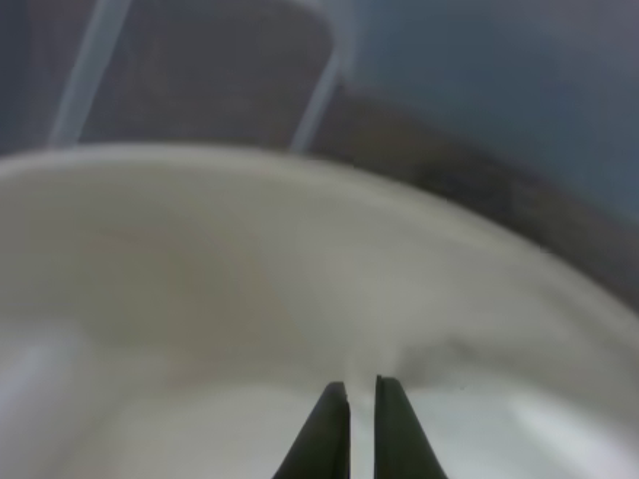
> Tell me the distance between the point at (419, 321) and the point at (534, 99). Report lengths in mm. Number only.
62
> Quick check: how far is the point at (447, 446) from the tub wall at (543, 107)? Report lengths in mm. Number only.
86
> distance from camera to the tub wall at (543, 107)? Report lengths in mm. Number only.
114
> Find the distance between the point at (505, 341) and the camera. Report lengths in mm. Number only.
103
